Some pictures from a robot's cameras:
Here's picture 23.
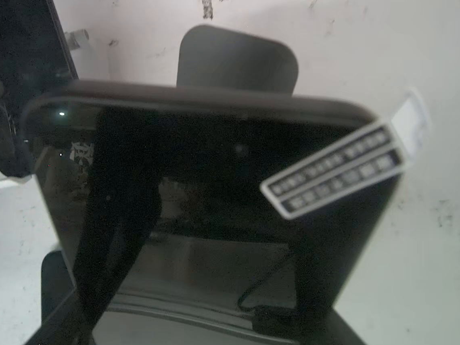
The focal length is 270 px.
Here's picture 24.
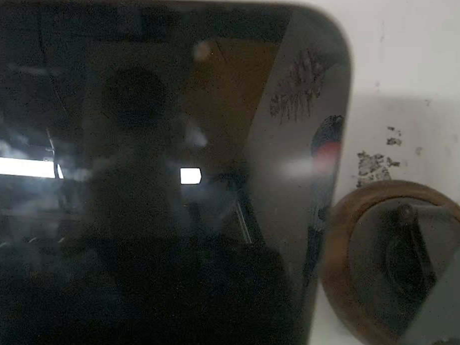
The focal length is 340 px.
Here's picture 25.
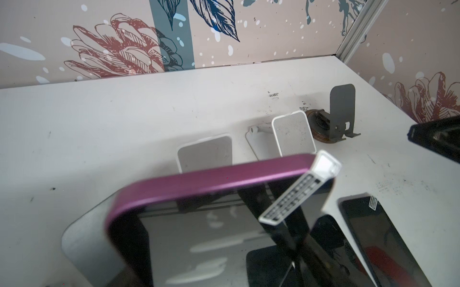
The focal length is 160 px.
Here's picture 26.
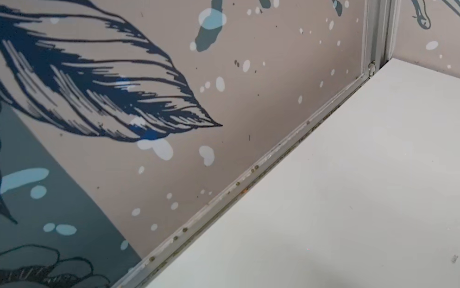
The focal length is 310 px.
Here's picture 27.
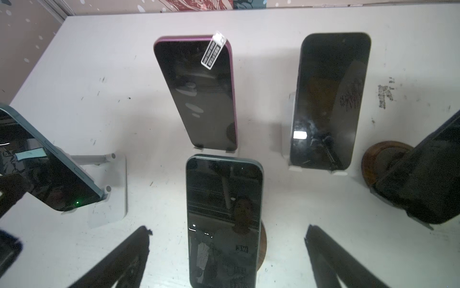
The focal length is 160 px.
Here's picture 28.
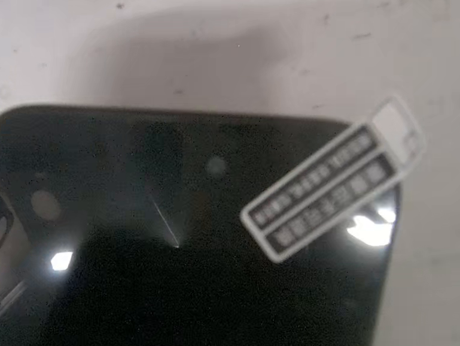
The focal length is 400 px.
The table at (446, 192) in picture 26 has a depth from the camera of 27.0 cm.
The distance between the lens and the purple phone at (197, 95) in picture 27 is 17.4 cm.
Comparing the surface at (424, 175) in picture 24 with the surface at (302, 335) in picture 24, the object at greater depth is the surface at (424, 175) in picture 24.
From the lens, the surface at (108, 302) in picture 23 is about 7.9 cm away.
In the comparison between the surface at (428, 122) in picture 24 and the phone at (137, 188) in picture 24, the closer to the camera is the phone at (137, 188) in picture 24.
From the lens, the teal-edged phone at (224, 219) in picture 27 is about 15.2 cm away.
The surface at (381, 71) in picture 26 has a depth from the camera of 44.2 cm.
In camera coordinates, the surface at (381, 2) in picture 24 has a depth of 27.9 cm.
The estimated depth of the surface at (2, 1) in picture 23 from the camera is 13.5 cm.
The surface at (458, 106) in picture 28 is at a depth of 11.4 cm.
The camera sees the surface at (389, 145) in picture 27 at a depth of 24.8 cm.
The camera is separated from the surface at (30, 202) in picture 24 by 5.9 cm.
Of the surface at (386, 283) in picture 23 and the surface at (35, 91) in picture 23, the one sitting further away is the surface at (386, 283) in picture 23.
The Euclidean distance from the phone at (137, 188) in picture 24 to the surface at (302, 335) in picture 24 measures 4.8 cm.
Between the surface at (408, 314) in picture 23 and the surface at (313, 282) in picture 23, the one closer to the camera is the surface at (313, 282) in picture 23.
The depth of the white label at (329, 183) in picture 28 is 6.4 cm.
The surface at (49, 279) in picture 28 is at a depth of 6.5 cm.
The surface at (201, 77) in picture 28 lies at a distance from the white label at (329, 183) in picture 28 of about 5.3 cm.
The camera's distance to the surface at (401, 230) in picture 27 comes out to 21.7 cm.
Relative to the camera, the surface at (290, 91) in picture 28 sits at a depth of 10.8 cm.
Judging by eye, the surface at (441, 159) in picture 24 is 24.3 cm from the camera.
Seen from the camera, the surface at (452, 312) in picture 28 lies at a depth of 11.2 cm.
